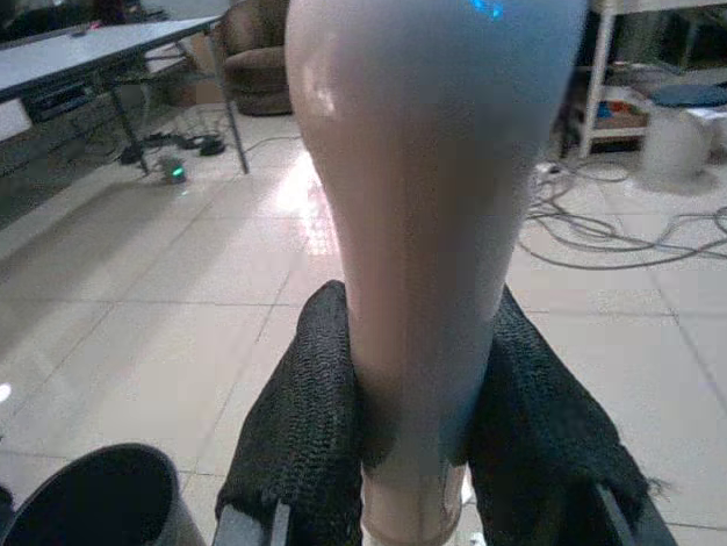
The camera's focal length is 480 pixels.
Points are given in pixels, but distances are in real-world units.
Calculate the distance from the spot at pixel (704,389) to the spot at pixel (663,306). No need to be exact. Roughly 25 centimeters.
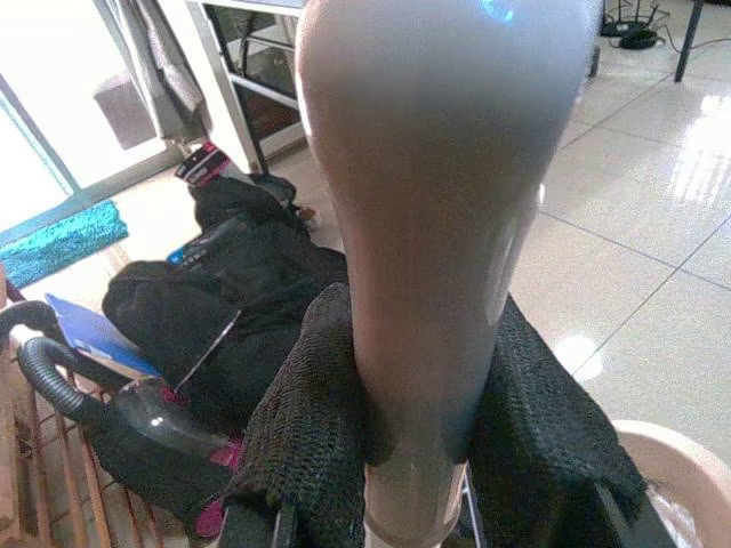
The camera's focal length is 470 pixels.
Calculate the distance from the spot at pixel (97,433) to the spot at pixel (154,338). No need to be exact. Roughly 15 centimeters.
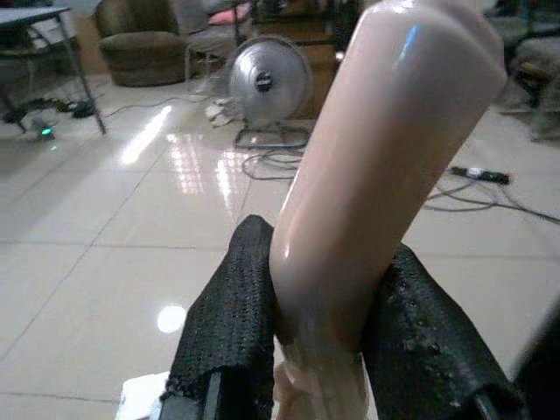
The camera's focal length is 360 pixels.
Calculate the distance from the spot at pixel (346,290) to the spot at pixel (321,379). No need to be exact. Roughly 3 centimeters.
